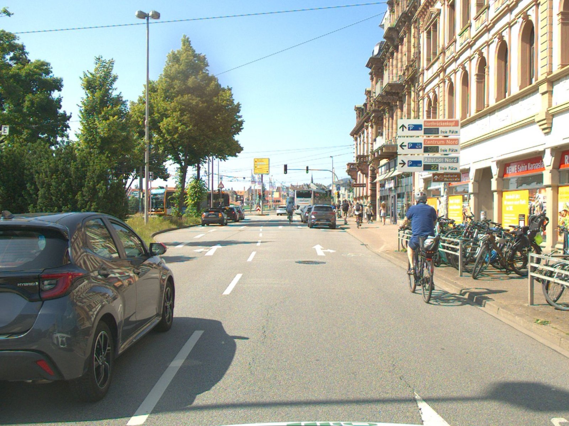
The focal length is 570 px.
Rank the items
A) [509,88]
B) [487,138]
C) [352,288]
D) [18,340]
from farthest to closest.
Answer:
[487,138] > [509,88] > [352,288] > [18,340]

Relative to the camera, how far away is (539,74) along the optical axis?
61.0 ft

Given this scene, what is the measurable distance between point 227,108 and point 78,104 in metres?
21.8

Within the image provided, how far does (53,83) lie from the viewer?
46676 millimetres

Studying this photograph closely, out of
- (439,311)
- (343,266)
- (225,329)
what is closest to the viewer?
(225,329)

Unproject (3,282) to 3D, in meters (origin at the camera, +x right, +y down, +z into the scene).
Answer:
(-1.86, 0.44, 3.87)

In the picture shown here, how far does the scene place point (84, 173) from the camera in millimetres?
16571

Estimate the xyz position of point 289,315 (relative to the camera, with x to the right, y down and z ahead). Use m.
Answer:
(0.07, 1.35, 7.92)

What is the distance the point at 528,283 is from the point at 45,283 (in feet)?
30.2

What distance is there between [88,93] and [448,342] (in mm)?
19637

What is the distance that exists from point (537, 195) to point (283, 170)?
2139 inches

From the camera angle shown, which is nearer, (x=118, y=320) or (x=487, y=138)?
(x=118, y=320)

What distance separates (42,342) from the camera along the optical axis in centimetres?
373

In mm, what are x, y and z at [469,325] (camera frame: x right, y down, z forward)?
(2419, 1404, 7451)

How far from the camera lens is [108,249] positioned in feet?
17.2

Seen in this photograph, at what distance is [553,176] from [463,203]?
978cm

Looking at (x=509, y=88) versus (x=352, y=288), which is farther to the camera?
(x=509, y=88)

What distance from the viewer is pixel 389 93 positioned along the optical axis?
42.6 m

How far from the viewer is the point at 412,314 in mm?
8163

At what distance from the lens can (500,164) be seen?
871 inches

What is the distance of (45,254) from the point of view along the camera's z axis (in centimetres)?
415

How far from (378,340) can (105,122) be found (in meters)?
17.7

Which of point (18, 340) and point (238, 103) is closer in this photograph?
point (18, 340)
